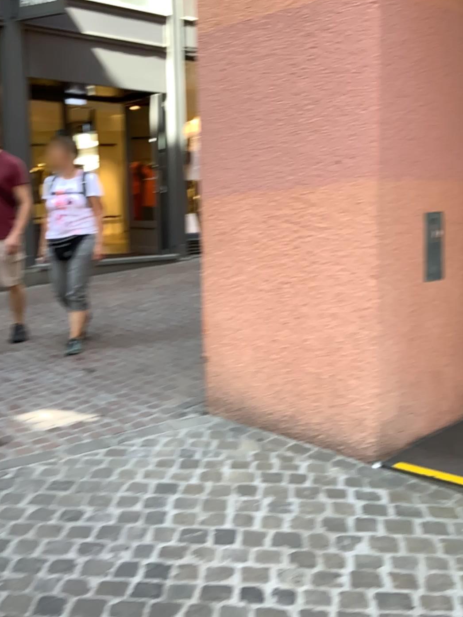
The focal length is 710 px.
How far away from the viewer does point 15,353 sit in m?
5.01

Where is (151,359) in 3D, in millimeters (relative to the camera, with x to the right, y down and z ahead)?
(-511, 328, 4608)

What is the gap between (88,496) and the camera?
2749 mm

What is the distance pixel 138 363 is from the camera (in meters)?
4.55

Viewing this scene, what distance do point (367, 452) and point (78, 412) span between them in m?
1.50

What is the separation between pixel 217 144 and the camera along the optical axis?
3.25 metres

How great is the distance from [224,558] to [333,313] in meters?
1.11

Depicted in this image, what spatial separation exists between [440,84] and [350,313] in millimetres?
1126

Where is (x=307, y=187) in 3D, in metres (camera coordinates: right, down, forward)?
(0.32, -0.51, 2.99)

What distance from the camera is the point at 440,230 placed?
10.5 ft

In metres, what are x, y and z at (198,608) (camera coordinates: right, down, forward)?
(-0.09, 0.85, 2.09)

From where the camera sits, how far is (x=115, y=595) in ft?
7.09

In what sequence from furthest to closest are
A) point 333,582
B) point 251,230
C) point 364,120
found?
point 251,230
point 364,120
point 333,582

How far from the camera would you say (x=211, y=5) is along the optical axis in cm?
316

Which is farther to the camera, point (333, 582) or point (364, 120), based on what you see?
point (364, 120)

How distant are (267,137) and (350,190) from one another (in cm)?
48

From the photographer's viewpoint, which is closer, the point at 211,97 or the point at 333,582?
the point at 333,582

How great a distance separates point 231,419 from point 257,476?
1.99 ft

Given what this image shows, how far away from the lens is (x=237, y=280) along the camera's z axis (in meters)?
3.30

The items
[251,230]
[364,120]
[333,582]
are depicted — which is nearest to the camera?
[333,582]

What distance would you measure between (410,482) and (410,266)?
2.95 ft

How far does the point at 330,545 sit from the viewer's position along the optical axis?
7.78 ft
